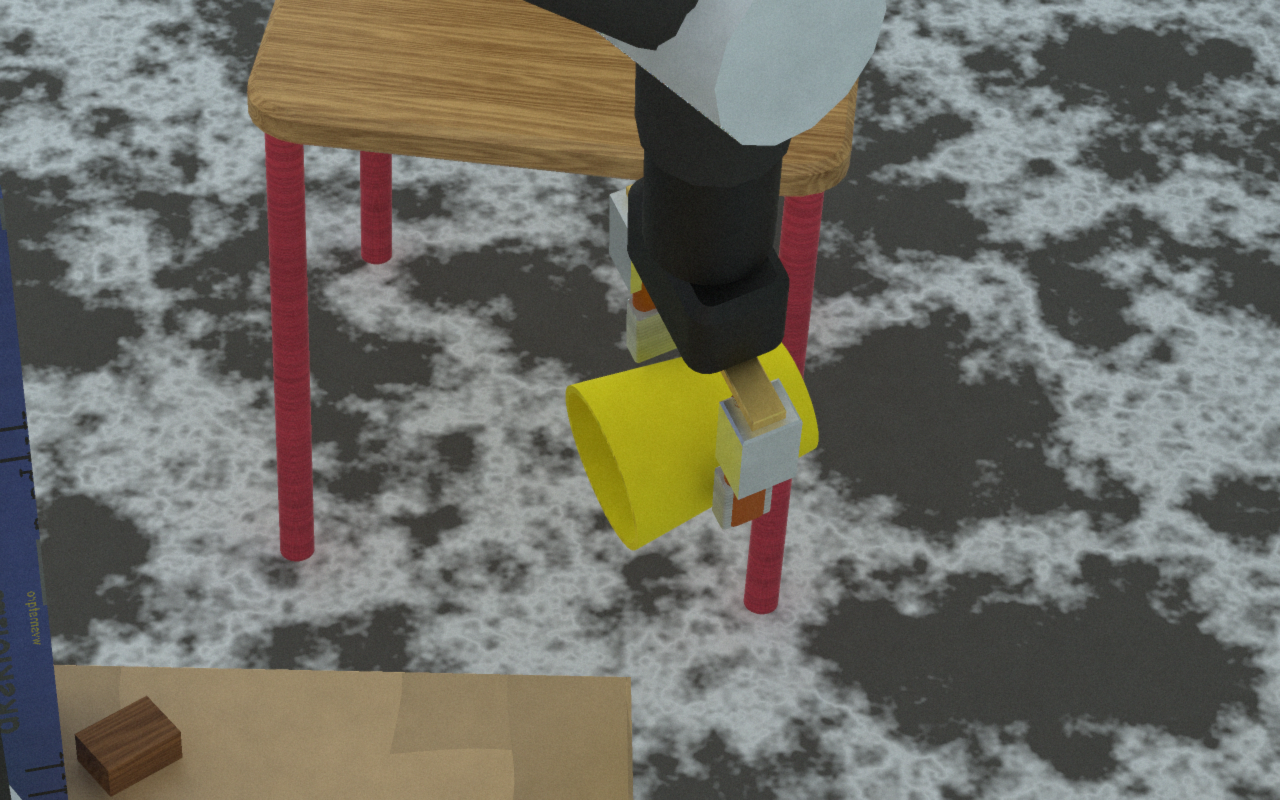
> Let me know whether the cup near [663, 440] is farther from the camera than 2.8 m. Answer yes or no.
No
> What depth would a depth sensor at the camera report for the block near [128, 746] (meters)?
1.197 m
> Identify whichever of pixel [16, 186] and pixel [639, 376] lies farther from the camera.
Pixel [16, 186]
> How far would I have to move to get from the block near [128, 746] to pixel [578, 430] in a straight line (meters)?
0.206 m
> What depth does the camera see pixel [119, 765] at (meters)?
1.190 m
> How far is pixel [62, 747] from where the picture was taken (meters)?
1.170 m
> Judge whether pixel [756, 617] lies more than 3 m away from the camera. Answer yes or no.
No
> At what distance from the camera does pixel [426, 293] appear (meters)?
2.860 m
